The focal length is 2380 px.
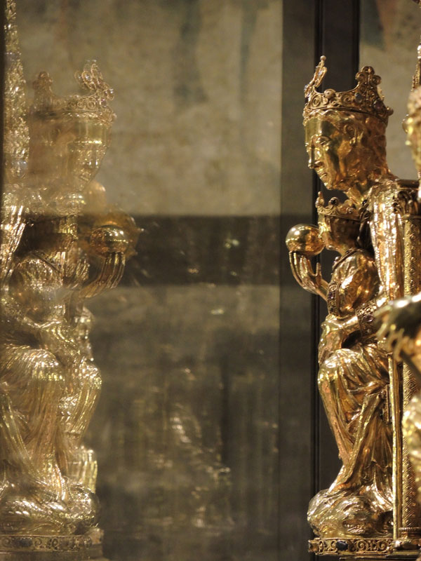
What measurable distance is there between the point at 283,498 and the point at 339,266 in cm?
199

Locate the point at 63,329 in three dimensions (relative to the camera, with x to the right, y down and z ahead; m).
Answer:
(-0.48, 0.16, 7.70)

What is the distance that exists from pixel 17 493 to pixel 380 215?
1578 mm

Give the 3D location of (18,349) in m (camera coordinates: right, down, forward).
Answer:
(-0.60, 0.22, 7.43)

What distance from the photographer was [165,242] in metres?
9.00

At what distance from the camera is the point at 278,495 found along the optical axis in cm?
879

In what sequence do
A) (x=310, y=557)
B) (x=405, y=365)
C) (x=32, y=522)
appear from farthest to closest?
(x=310, y=557) > (x=32, y=522) > (x=405, y=365)

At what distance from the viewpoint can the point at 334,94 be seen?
6.84m

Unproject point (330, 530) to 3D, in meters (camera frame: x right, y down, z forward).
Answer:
(0.33, 0.69, 6.60)

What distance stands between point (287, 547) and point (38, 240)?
1.65 metres

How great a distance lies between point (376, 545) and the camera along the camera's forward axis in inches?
256

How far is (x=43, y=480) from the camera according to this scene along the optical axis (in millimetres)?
7391

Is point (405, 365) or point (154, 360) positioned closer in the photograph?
point (405, 365)

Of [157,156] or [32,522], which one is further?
[157,156]

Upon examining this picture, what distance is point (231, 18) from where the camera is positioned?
30.1ft

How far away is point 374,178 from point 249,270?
2.12 meters

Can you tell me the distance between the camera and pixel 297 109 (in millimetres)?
9039

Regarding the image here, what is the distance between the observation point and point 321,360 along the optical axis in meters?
7.05

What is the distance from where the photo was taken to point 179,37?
911 centimetres

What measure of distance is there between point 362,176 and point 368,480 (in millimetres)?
890

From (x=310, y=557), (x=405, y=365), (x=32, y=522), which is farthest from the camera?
(x=310, y=557)

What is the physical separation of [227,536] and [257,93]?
1716 mm
